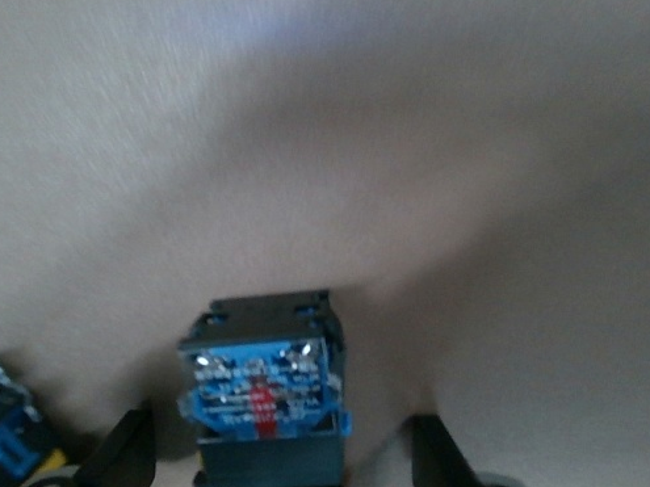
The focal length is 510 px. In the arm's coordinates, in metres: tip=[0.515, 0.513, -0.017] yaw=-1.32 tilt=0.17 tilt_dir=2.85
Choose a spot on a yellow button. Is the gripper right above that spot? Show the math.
Yellow button: pixel (264, 407)
Going straight down, the gripper lands at: (287, 429)
Gap right in the image ≈ 0.002 m
Gap up in the image ≈ 0.036 m
Image right, in the arm's axes = (cos(yaw), sin(yaw)) = (cos(-1.32), sin(-1.32)) = (0.248, -0.969)
Image up, in the arm's axes = (-sin(yaw), cos(yaw)) = (0.969, 0.248)
Move = gap right × image right + gap up × image up = 0.002 × (0.248, -0.969) + 0.036 × (0.969, 0.248) = (0.035, 0.007) m
Goal = tip + move = (0.515, 0.513) + (0.035, 0.007) = (0.550, 0.520) m
Distance to move = √(0.035² + 0.007²) = 0.036 m
Lined up (within 0.02 m)? 0.036 ≥ 0.02, so no
